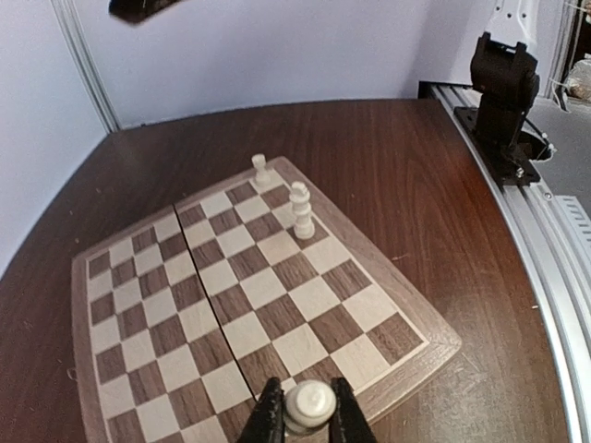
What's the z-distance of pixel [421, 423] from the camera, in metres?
I'd say 0.178 m.
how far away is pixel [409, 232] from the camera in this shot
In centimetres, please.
Roughly 29.8 cm from the viewpoint.
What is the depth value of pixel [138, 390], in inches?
It's roughly 7.5 in from the lens.
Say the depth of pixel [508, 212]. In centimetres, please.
I'd estimate 29.7 cm.
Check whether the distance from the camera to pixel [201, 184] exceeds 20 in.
no
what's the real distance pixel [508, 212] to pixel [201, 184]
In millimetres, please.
I'd say 380 mm.
